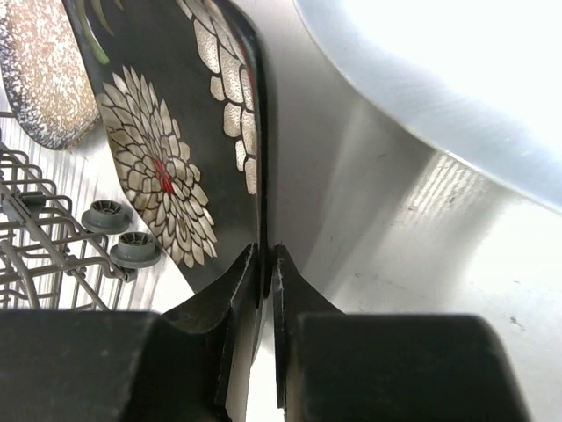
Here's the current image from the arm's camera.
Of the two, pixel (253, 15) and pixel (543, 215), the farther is pixel (253, 15).
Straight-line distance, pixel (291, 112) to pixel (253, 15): six centimetres.
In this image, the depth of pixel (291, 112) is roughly nineteen centimetres.
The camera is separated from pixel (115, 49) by eighteen centimetres.
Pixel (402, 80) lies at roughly fourteen centimetres from the camera.
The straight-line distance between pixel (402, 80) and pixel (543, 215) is seven centimetres.
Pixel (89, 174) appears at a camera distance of thirty-three centimetres.
